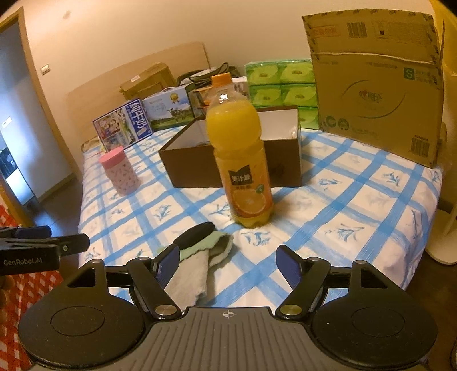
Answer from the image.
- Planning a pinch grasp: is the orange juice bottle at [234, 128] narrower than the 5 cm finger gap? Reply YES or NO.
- NO
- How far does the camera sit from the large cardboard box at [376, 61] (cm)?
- The large cardboard box at [376, 61] sits about 35.0 cm away.
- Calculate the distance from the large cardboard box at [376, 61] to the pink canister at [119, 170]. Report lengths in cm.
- About 77.6 cm.
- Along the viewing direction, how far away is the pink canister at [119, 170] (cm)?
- That's 58.3 cm.
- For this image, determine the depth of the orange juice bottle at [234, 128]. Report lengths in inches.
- It's roughly 11.8 in from the lens.
